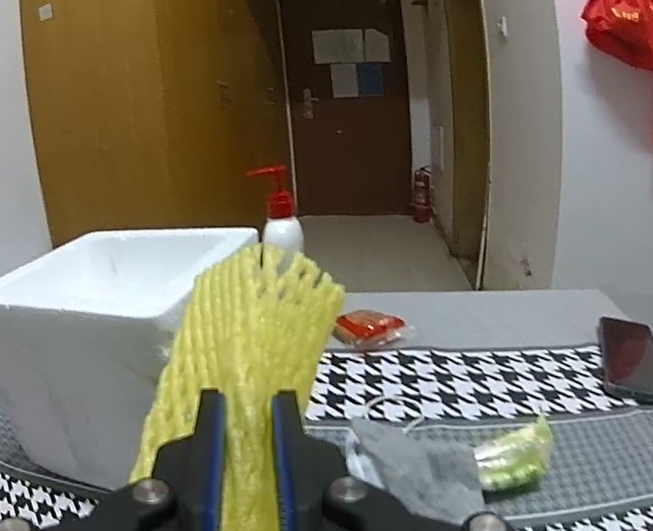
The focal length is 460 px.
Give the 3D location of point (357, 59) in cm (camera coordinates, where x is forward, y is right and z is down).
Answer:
(361.5, 31.1, -174.0)

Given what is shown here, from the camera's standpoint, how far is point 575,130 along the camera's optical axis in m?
1.214

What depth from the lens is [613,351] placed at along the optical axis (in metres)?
0.437

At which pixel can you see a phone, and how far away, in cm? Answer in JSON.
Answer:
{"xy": [631, 360], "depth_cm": 41.7}

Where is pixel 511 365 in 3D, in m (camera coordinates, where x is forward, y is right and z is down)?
(0.455, 0.202, 0.103)

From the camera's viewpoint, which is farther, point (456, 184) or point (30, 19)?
point (456, 184)

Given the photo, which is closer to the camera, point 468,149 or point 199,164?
point 199,164

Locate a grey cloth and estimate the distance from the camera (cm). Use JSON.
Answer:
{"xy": [425, 471], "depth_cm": 26.5}

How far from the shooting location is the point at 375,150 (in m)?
3.873

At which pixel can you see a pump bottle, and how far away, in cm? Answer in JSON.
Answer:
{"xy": [280, 218], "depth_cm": 46.4}

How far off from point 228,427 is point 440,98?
3.357m

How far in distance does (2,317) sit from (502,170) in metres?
1.957

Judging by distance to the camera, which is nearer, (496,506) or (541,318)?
(496,506)

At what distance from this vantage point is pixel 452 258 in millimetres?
2988

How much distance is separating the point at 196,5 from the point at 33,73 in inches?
29.07

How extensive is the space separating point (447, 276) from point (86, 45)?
7.372ft

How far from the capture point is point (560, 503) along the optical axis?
275 mm

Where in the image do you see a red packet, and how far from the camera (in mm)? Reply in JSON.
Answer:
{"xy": [369, 330], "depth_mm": 497}

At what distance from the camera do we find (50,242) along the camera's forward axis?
1591 mm

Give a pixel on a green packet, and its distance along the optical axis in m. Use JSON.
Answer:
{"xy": [514, 456], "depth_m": 0.291}

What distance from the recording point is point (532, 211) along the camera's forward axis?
1.553m

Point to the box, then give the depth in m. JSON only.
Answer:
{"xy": [90, 337], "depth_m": 0.236}

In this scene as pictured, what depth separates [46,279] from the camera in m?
0.326
